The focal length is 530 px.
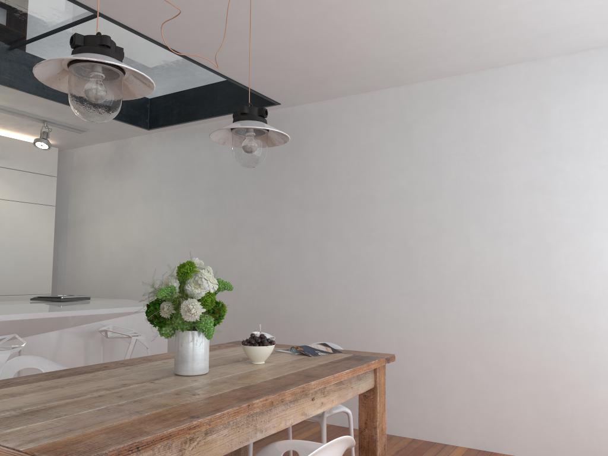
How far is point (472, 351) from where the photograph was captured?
346 centimetres

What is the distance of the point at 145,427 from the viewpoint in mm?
1308

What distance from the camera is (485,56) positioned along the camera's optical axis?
132 inches

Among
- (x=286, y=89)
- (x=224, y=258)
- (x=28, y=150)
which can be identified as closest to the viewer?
(x=286, y=89)

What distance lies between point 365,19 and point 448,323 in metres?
2.01

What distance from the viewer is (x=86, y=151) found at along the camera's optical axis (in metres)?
5.73

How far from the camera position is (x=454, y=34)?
3.04 meters

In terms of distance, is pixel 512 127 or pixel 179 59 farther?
pixel 179 59

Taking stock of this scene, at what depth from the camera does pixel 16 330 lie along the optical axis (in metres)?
3.22

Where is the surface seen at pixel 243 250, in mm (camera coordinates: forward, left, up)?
(4510, 516, -191)

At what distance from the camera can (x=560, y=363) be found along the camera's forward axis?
3189mm

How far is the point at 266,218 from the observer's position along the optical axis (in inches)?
173

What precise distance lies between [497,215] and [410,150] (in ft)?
2.55

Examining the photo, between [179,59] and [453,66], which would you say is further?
[179,59]

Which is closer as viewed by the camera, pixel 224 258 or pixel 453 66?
pixel 453 66

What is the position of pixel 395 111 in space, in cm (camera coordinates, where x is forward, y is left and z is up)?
(388, -68, 86)

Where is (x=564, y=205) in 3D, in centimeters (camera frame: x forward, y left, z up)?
(325, -161, 14)

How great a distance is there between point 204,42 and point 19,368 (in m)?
2.05

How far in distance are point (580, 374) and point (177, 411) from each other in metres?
2.63

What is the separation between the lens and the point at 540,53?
3.30 meters

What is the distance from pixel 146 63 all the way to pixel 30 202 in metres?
2.10

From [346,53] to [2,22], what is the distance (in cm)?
233

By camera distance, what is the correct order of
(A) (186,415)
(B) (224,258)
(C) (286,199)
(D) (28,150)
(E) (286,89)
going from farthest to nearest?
1. (D) (28,150)
2. (B) (224,258)
3. (C) (286,199)
4. (E) (286,89)
5. (A) (186,415)
